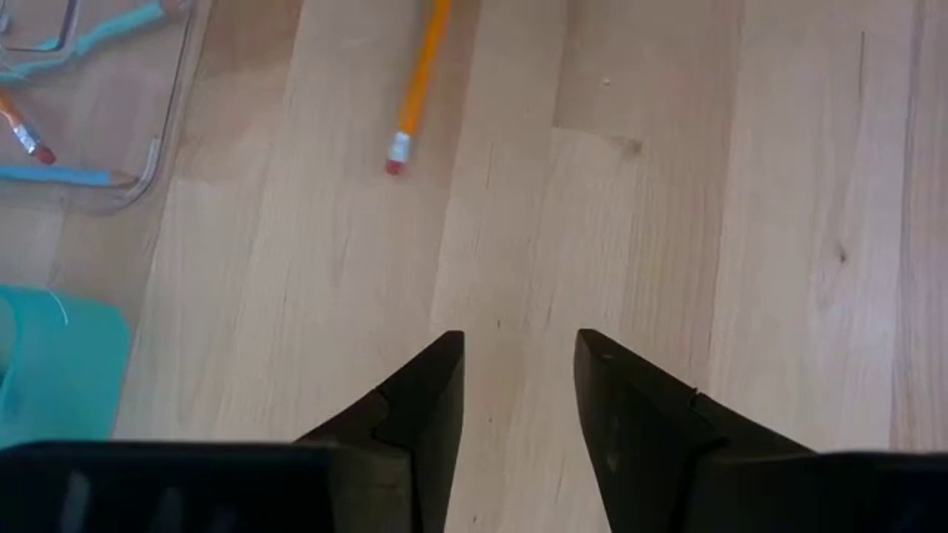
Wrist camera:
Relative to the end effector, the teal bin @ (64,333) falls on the left.
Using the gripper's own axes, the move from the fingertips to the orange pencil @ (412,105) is 0.045 m left, 0.051 m up and 0.164 m forward.
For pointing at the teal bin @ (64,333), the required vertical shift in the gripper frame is down.
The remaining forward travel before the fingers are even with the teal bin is 0.070 m.
